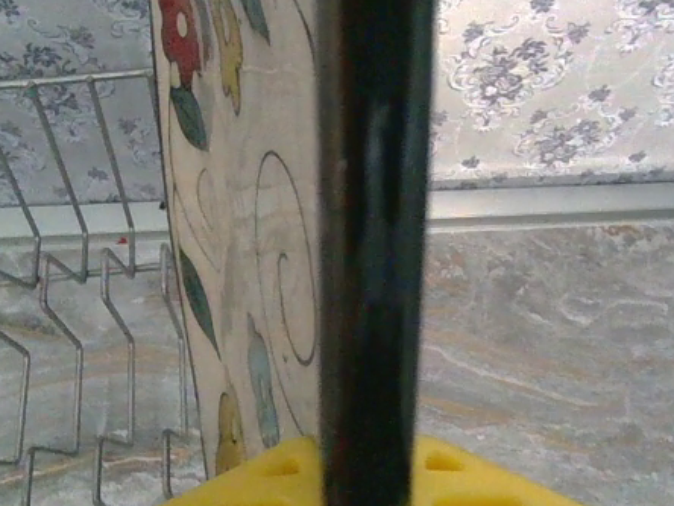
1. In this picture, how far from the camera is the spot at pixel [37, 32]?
Maybe 25.8 centimeters.
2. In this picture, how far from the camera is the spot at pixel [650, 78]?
Maybe 31.8 centimeters.
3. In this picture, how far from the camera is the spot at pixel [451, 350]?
Maybe 34.3 centimeters.
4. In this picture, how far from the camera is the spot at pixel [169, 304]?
Maybe 34.2 centimeters.
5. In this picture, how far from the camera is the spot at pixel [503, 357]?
Maybe 34.3 centimeters.
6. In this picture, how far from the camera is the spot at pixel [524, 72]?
Maybe 30.7 centimeters.
